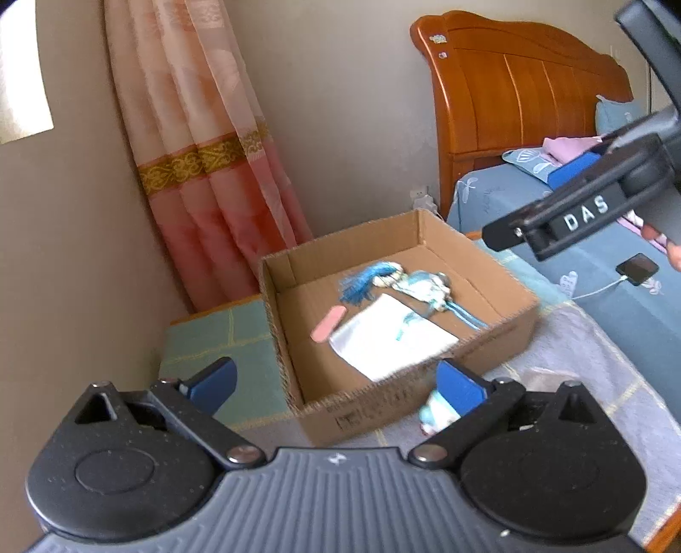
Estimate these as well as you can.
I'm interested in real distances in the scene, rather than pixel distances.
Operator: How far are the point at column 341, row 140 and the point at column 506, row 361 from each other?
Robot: 94.3 cm
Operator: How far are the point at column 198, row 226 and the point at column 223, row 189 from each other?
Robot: 9.6 cm
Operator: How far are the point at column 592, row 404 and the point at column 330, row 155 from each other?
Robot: 109.3 cm
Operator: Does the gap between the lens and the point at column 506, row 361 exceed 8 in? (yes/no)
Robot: yes
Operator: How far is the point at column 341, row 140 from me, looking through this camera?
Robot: 102.1 cm
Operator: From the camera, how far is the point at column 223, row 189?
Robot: 61.0 cm
